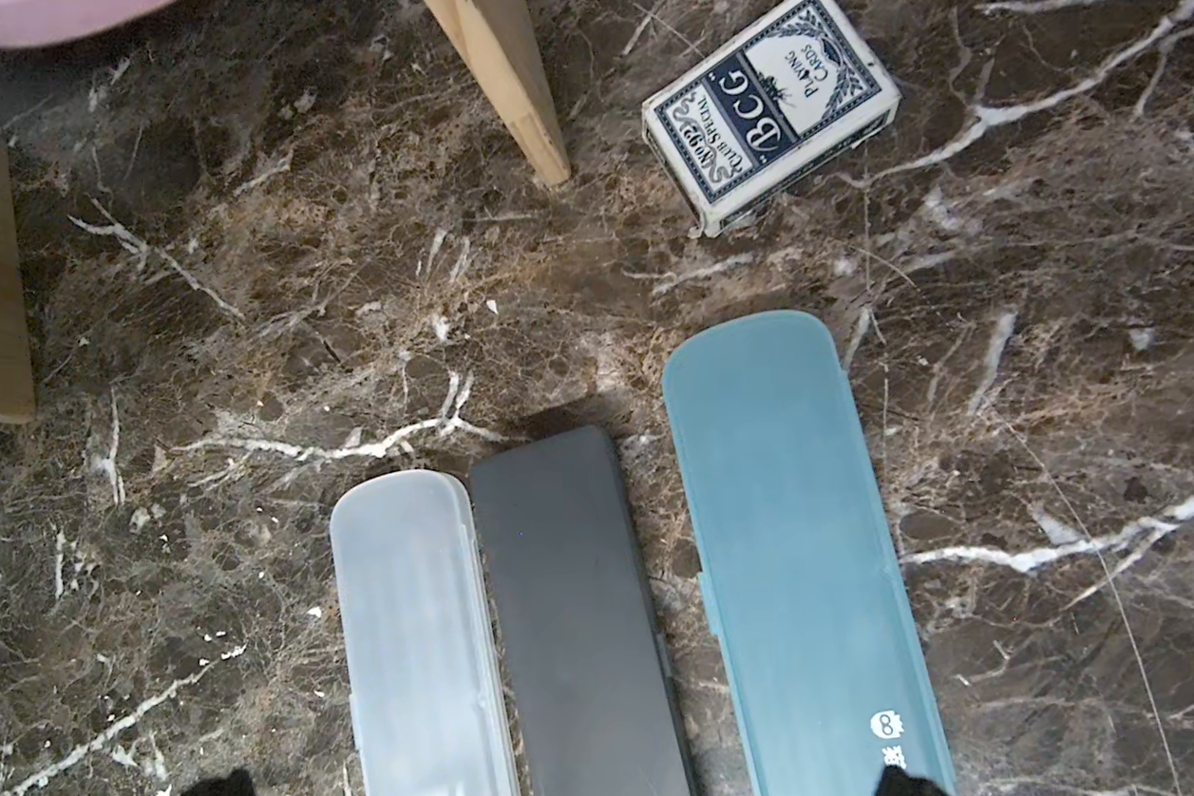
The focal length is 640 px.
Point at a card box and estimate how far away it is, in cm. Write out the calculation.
Position in the image: (770, 105)
Opposite edges: (726, 44), (808, 170)
Span in the image = √((808 − 726)² + (170 − 44)²) = 150 px
Real span ≈ 6.8 cm
Depth = focal length × real span / span in the image = 640 × 6.8 / 150 = 29.0 cm
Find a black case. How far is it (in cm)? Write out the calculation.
Position in the image: (590, 682)
Opposite edges: (516, 709), (669, 670)
Span in the image = √((669 − 516)² + (709 − 670)²) = 158 px
Real span ≈ 7.2 cm
Depth = focal length × real span / span in the image = 640 × 7.2 / 158 = 29.2 cm
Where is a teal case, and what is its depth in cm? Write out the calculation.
Position in the image: (797, 592)
Opposite edges: (710, 629), (903, 577)
Span in the image = √((903 − 710)² + (629 − 577)²) = 200 px
Real span ≈ 7.9 cm
Depth = focal length × real span / span in the image = 640 × 7.9 / 200 = 25.3 cm
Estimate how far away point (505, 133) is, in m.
0.340
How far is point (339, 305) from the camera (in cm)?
36.2
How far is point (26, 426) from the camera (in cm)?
42.9
